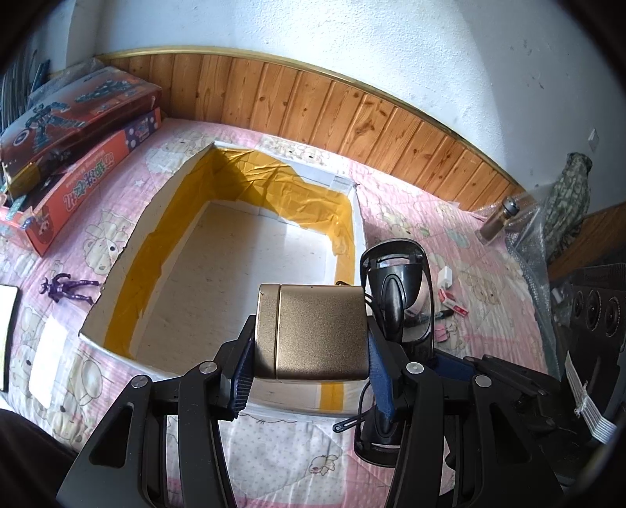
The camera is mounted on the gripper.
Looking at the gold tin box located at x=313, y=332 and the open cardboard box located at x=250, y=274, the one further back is the open cardboard box.
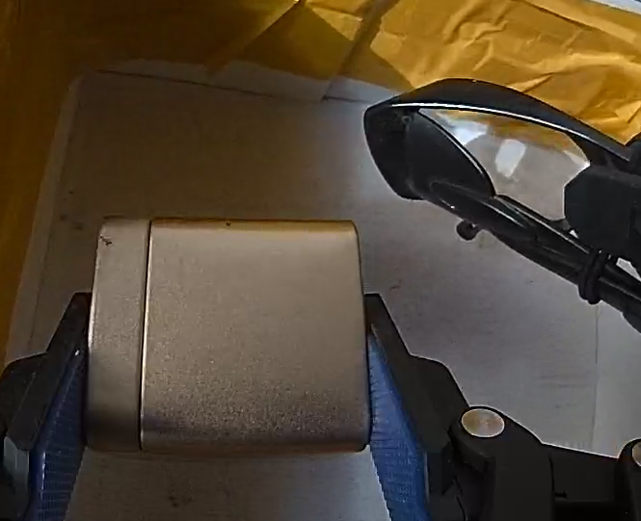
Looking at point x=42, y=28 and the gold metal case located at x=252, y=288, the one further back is point x=42, y=28.
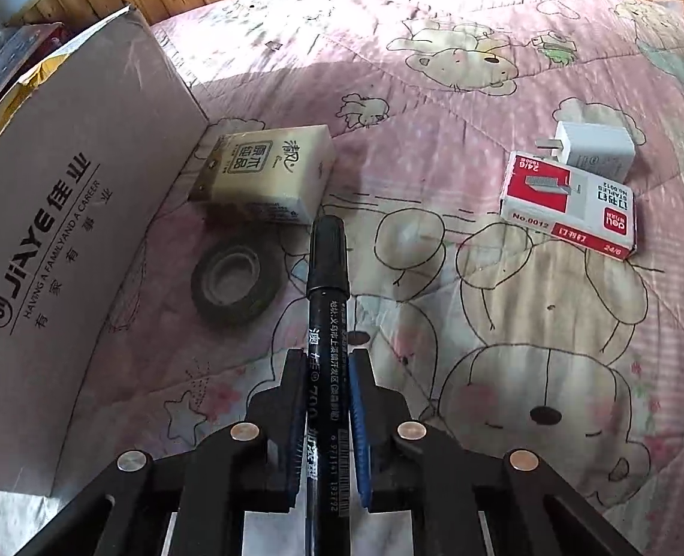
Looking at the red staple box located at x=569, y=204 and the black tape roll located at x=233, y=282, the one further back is the black tape roll.
